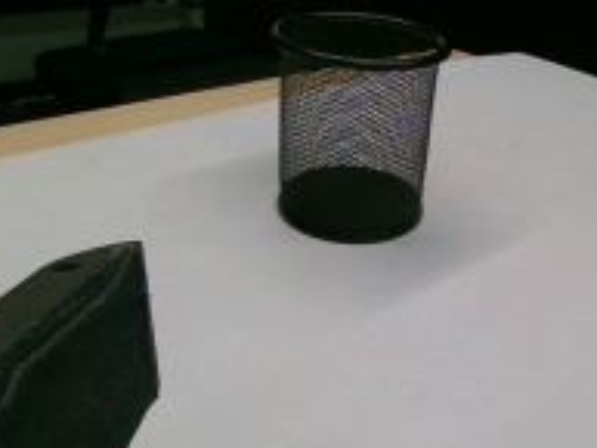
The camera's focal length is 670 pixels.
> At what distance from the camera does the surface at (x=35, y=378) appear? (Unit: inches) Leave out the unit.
2.8
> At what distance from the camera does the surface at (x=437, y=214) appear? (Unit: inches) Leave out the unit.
15.3
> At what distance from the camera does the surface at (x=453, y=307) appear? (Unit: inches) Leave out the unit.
12.2
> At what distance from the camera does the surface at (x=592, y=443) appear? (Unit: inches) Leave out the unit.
9.2
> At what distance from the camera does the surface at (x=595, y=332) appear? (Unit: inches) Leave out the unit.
11.5
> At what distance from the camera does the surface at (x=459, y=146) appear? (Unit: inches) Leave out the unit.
18.8
